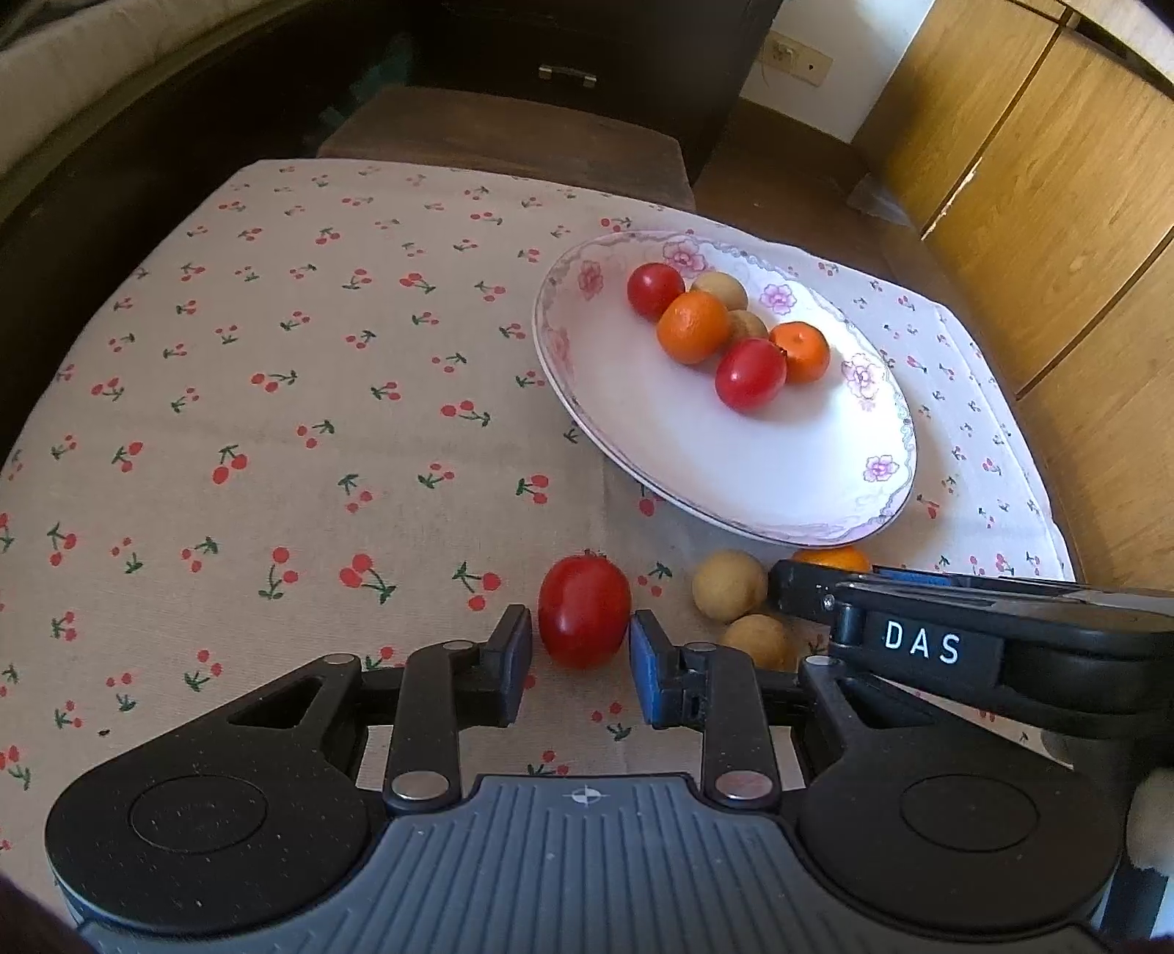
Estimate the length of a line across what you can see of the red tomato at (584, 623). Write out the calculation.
Real size ~ 3.4 cm
Edge pixels: (584, 554), (584, 669)
Apparent size = 669 - 554 = 115 px
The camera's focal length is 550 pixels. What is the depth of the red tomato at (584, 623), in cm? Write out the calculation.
Distance from the camera = focal length * real size / apparent size = 550 * 3.4 / 115 = 16.3 cm
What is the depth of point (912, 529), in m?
0.243
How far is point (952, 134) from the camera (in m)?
0.728
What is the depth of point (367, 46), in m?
0.502
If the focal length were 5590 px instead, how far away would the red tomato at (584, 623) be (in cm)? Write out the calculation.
Distance from the camera = focal length * real size / apparent size = 5590 * 3.4 / 115 = 165.3 cm
